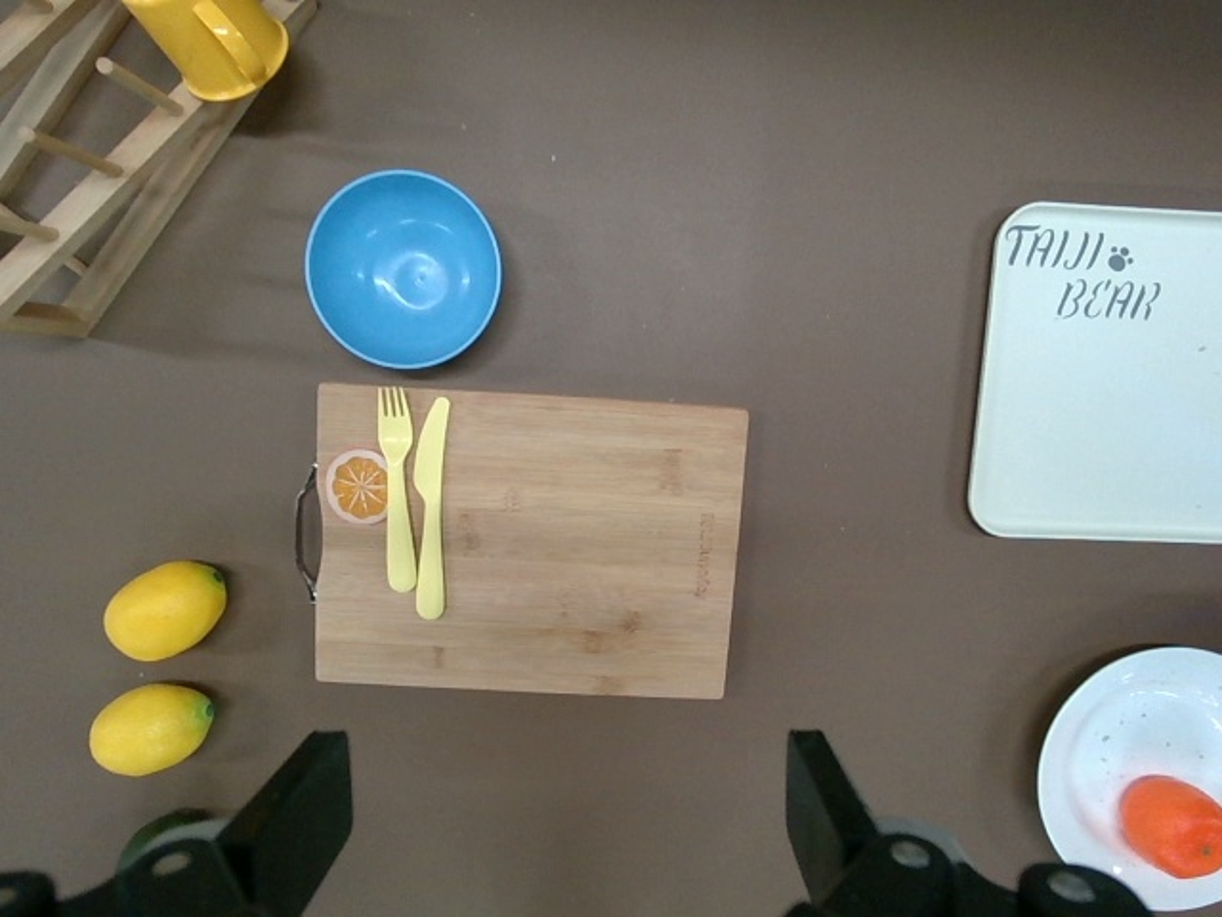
If I flick the orange at 354,486 sideways toward whichever left-or-right border of the image is farthest, does it go right or left?
right
If you stood behind the camera looking the way it points, which hand would be on the side of the orange at 354,486: right or left?
left
